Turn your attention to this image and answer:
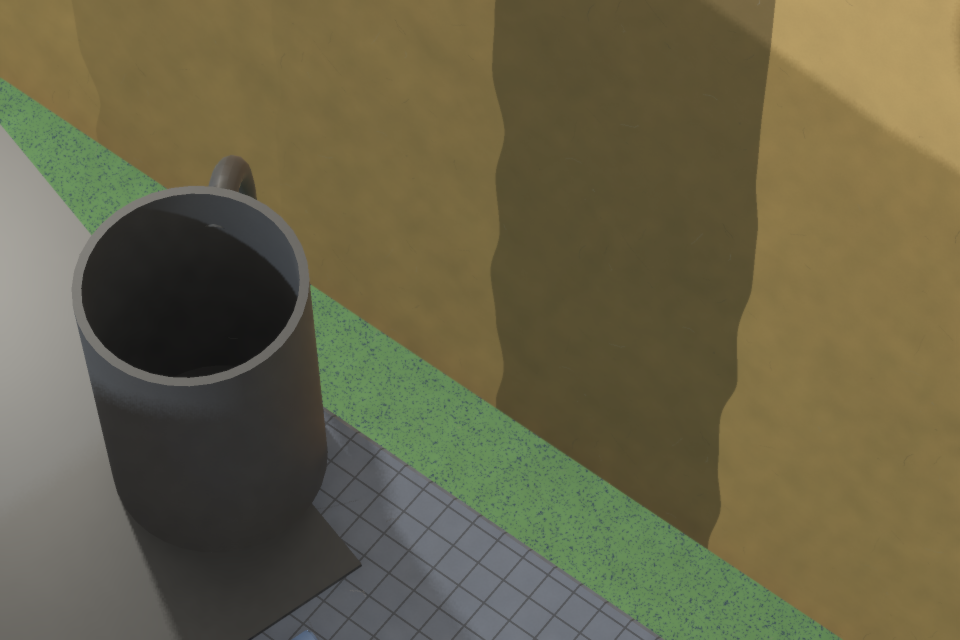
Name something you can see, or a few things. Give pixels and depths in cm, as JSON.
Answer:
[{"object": "mug", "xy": [199, 318], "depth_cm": 101.0}]

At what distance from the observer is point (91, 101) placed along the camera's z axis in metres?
1.89

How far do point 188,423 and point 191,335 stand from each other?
9.3 centimetres

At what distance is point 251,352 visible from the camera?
3.368 ft

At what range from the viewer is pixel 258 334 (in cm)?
101.4

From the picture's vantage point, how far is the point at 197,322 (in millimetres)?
1012

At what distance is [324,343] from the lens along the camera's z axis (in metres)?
1.85

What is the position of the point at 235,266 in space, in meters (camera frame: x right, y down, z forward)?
(-0.080, -0.018, 0.981)

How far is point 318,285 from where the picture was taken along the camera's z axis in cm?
186.4

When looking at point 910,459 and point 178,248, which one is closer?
point 178,248

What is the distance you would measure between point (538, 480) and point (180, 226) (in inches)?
33.61

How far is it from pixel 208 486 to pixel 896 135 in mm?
482

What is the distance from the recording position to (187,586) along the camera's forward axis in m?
1.00

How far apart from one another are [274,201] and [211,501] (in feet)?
2.81

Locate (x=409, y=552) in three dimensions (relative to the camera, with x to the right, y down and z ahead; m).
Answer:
(-0.024, 0.078, 1.005)

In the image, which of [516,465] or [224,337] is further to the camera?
[516,465]

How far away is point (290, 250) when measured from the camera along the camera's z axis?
941 millimetres

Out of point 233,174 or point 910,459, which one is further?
point 910,459
